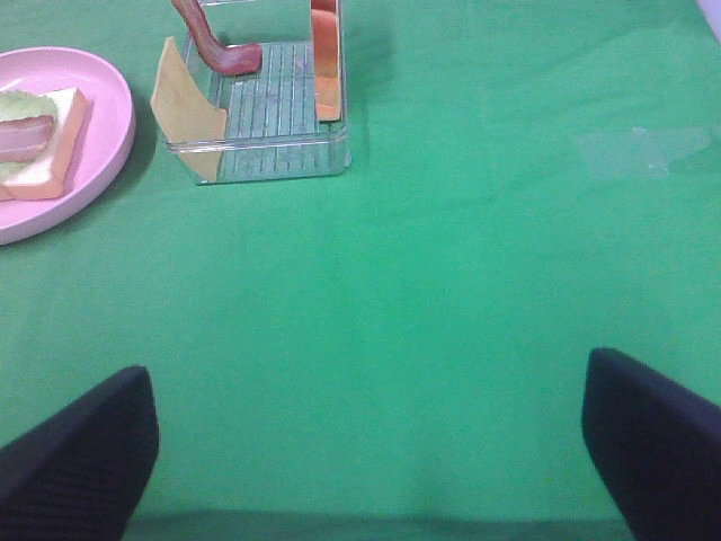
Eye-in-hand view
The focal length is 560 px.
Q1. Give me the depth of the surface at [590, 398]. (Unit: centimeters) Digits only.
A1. 11.8

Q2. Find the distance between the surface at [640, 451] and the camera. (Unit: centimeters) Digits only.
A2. 10.0

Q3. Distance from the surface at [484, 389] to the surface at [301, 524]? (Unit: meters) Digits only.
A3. 0.127

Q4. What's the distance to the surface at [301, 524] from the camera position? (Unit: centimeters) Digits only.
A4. 30.1

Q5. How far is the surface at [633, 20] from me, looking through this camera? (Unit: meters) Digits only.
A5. 0.515

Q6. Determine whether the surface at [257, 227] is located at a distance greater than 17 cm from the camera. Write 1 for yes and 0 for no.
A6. 1

